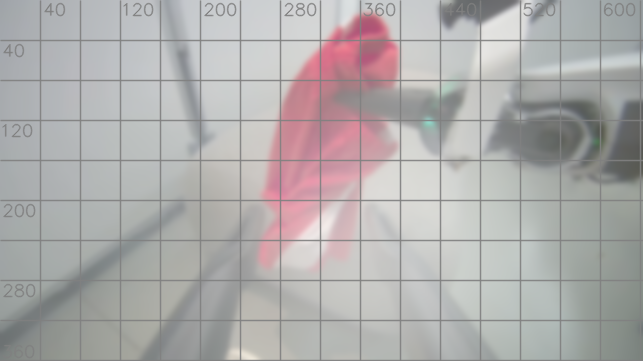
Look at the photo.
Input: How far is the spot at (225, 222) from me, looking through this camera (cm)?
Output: 49.5
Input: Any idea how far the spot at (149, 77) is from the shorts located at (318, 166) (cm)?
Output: 65.2
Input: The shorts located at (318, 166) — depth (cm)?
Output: 22.9
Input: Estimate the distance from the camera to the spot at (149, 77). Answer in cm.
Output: 63.8
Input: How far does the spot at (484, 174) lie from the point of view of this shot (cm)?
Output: 112.5
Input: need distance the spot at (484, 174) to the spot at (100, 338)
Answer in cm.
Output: 142.5
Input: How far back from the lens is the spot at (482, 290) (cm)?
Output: 64.7
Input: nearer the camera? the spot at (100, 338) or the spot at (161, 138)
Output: spot at (100, 338)
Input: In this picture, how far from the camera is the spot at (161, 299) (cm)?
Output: 59.9
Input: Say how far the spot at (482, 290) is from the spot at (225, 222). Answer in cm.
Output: 67.3
